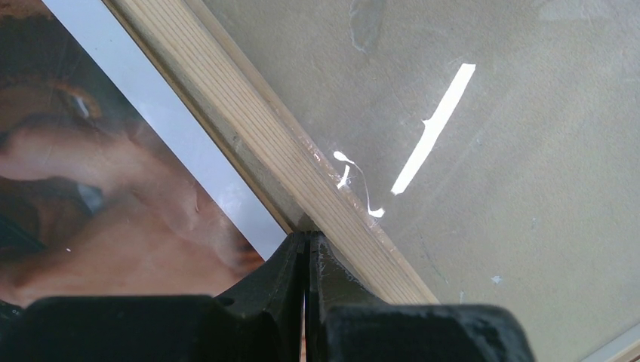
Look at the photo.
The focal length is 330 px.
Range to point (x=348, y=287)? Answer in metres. 0.083 m
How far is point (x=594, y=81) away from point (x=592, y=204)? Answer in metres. 0.065 m
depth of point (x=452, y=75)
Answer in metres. 0.140 m
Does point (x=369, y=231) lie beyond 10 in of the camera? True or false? false
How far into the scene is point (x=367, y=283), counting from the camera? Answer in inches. 6.1 in
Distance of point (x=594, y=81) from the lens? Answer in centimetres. 15.0 cm
